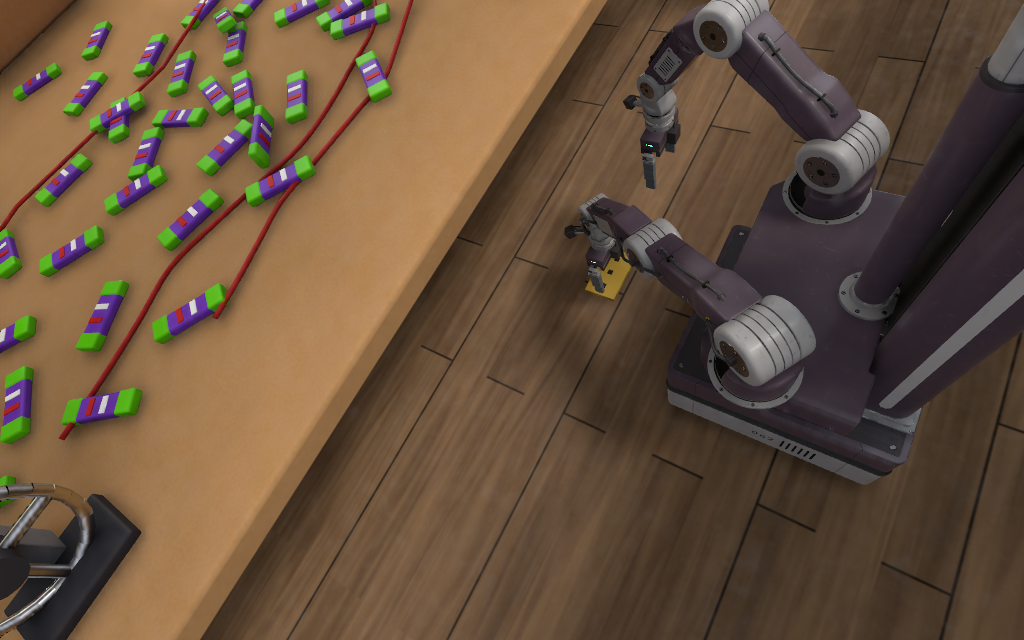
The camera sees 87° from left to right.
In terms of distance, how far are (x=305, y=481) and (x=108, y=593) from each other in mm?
849

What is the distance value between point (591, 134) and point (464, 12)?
2.832ft

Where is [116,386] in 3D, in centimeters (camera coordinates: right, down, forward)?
(-59.0, 9.9, 80.1)

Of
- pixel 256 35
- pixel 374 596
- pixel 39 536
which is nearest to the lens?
pixel 39 536

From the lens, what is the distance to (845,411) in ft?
2.713

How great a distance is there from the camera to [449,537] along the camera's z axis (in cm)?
131.9

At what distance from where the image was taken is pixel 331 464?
4.898 feet

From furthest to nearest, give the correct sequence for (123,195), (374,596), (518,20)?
1. (374,596)
2. (123,195)
3. (518,20)

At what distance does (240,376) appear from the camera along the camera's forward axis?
0.746m

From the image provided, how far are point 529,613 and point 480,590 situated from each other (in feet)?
0.410

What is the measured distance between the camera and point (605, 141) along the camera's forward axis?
5.694 feet

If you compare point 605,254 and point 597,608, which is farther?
point 605,254

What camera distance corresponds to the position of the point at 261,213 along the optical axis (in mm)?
884

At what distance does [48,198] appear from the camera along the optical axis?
1055 millimetres

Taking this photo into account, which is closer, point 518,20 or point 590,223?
point 518,20

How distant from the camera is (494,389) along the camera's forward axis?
1.460 metres

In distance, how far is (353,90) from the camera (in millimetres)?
963

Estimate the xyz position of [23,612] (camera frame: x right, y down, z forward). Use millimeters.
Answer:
(-576, 345, 633)

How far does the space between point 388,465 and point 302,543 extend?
29.6 cm

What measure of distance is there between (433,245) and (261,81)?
1.967 feet

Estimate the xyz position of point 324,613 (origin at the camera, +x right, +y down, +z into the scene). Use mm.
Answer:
(-461, 721, 1320)

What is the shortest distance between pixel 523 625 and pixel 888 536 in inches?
30.75

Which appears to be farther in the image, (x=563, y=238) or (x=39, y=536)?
(x=563, y=238)
